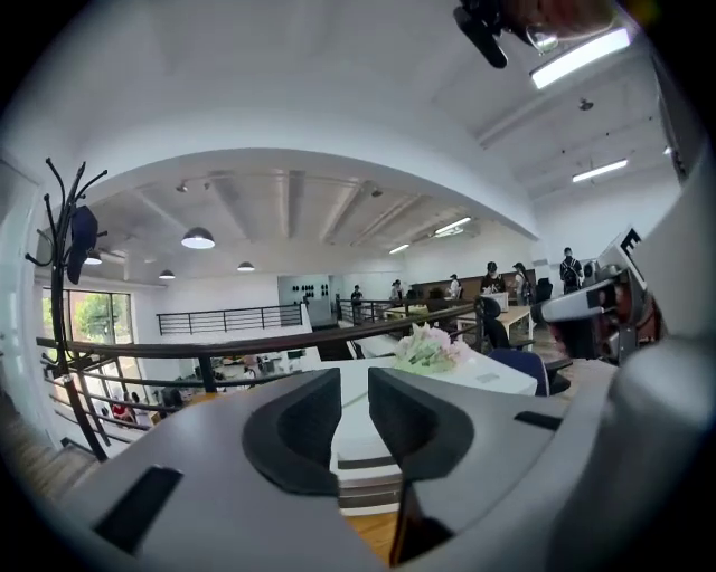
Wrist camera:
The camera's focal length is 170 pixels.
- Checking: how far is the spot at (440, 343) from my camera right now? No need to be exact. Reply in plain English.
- The distance between the lens and the spot at (440, 343) is 33 cm.
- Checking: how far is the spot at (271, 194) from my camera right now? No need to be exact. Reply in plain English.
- The distance between the lens and the spot at (271, 194) is 356 cm.
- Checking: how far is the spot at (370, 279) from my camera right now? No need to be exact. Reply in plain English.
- The distance between the lens and the spot at (370, 279) is 593 cm.
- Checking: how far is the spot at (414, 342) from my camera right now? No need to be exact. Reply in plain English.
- The distance between the lens and the spot at (414, 342) is 35 cm.
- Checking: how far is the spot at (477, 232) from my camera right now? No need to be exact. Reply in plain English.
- The distance between the lens and the spot at (477, 232) is 432 cm.
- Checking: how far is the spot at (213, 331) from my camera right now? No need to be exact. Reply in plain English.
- The distance between the lens and the spot at (213, 331) is 495 cm.
